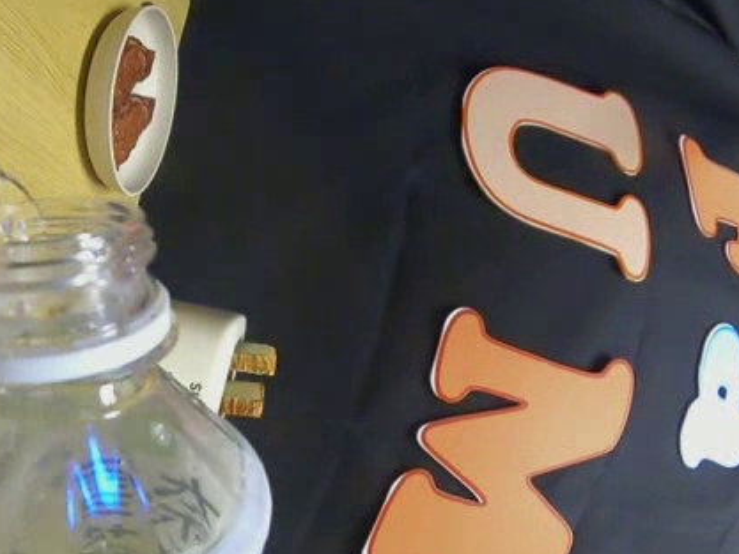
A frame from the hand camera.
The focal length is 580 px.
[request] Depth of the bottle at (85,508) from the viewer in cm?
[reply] I'd estimate 6.5 centimeters.
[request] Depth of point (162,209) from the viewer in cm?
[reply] I'd estimate 69.6 centimeters.
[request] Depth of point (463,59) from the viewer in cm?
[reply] I'd estimate 83.0 centimeters.
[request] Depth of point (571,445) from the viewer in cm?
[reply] I'd estimate 73.2 centimeters.
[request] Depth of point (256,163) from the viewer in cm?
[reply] I'd estimate 73.1 centimeters.
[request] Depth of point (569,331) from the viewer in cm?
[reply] I'd estimate 76.3 centimeters.
